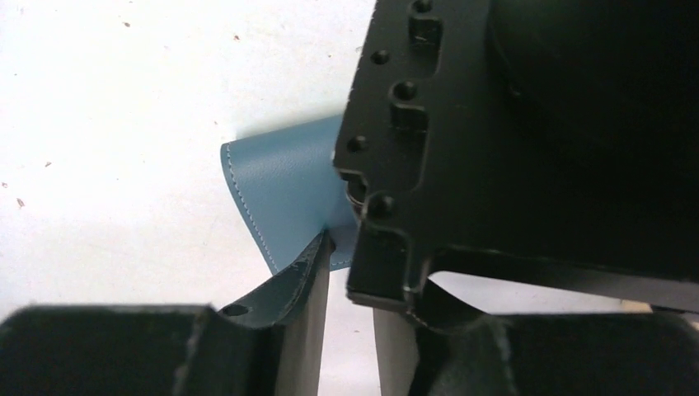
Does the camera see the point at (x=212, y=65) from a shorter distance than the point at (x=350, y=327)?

yes

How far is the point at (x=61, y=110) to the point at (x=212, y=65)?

2.2 inches

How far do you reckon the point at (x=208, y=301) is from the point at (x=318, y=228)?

3.8 inches

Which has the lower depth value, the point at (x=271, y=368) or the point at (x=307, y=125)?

the point at (x=271, y=368)

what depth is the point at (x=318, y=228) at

5.6 inches

